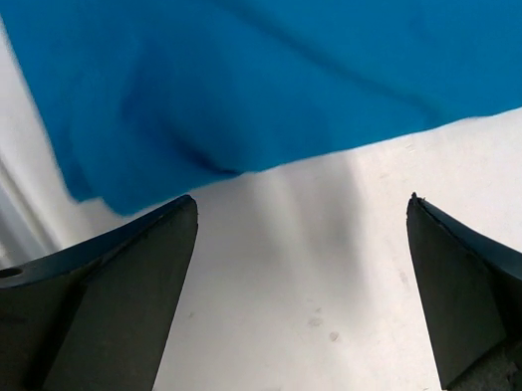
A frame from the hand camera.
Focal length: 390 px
Operator: How far past the fingertips, in the pointing direction, is the blue t-shirt at (298, 27)? [inches]
Robot: 3
